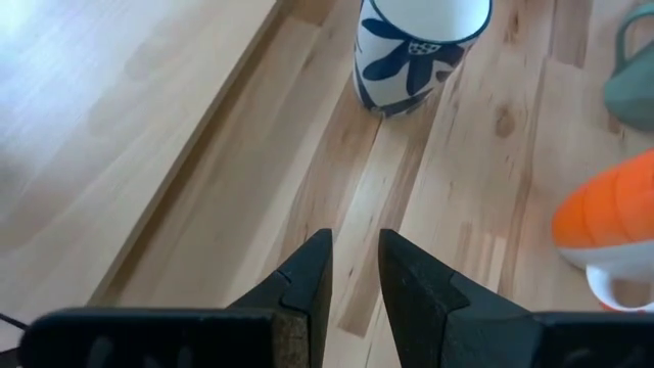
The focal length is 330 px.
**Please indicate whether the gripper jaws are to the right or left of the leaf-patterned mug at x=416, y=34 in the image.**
Left.

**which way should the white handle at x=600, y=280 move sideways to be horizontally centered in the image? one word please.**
Left.

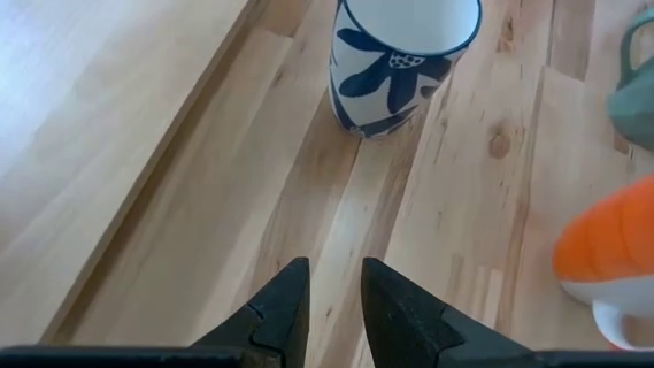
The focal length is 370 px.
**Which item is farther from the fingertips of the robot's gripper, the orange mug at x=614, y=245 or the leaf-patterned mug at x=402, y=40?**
The orange mug.

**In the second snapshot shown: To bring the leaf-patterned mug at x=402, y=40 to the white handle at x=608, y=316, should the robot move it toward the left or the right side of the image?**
Right.

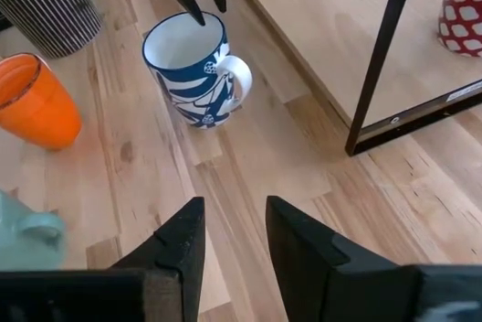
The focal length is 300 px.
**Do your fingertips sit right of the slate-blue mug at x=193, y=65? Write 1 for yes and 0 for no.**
1

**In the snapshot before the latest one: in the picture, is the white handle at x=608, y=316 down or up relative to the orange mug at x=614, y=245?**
Down.

